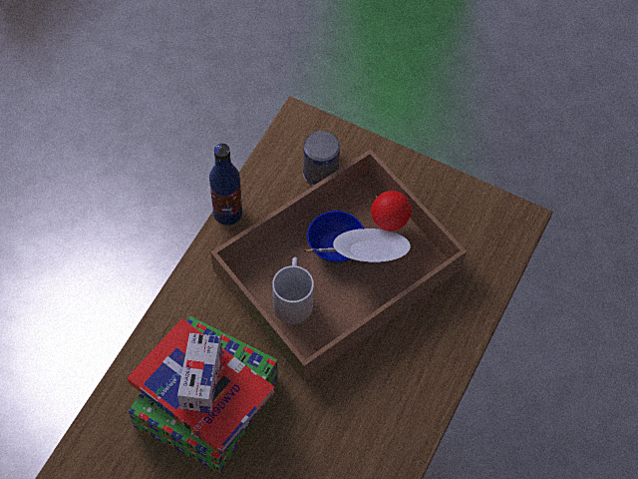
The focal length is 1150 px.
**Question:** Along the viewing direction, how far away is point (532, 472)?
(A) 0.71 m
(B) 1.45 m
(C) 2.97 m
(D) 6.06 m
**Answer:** (C)

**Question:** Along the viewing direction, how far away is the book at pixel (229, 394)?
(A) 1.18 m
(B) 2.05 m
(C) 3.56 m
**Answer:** (B)

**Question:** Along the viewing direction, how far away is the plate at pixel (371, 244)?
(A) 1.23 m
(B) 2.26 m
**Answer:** (B)

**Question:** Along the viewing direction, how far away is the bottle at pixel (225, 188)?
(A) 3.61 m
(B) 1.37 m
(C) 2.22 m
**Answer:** (C)

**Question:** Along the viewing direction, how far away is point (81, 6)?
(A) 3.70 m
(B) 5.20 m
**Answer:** (A)

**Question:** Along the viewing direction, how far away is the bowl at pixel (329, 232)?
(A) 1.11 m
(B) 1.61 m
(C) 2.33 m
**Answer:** (C)

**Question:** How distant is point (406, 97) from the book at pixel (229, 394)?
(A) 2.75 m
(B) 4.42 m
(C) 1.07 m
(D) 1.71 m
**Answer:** (D)

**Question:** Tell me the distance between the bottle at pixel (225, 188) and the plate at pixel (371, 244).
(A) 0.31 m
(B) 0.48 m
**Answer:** (A)

